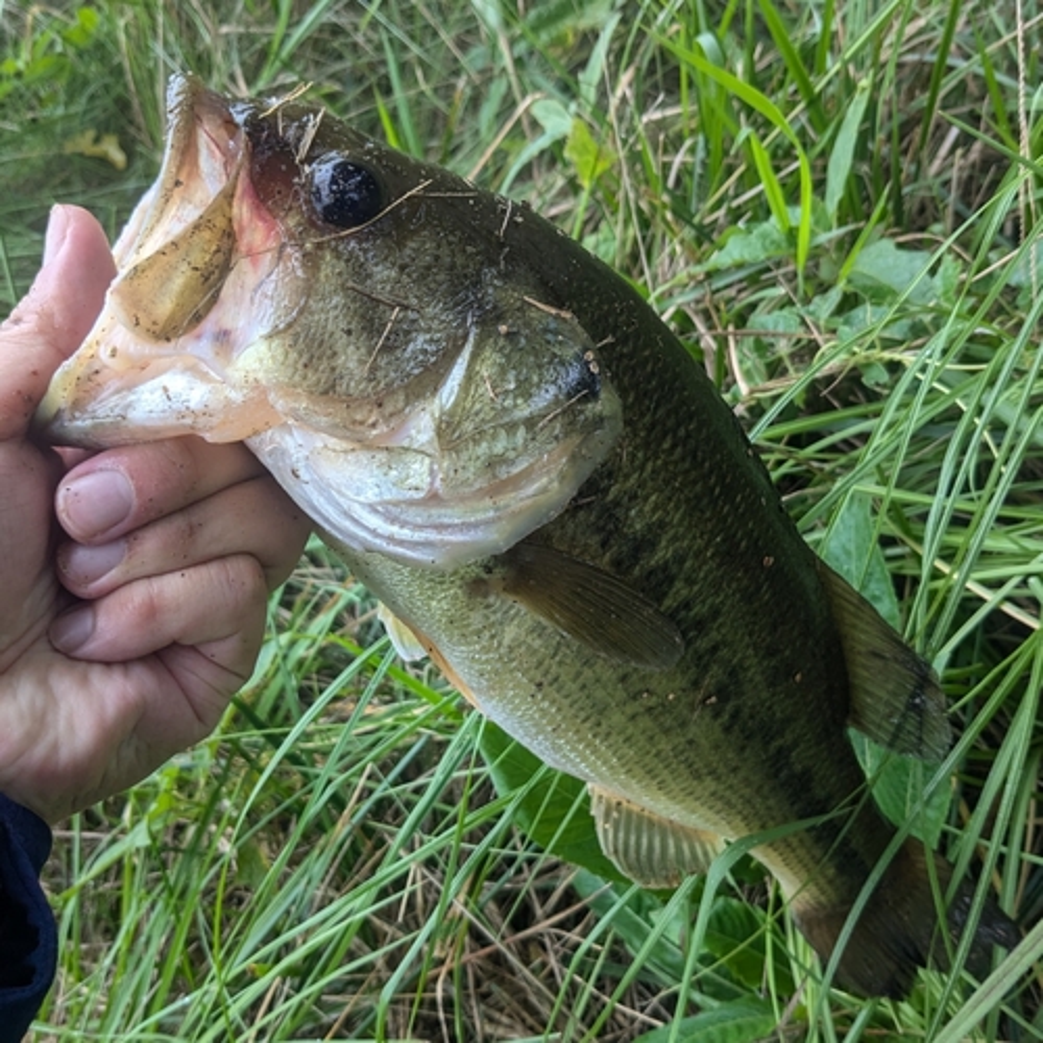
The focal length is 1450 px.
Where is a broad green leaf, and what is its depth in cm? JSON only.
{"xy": [545, 802], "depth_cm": 45.3}
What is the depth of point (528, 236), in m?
0.363
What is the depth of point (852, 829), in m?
0.429
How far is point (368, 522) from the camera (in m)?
0.348
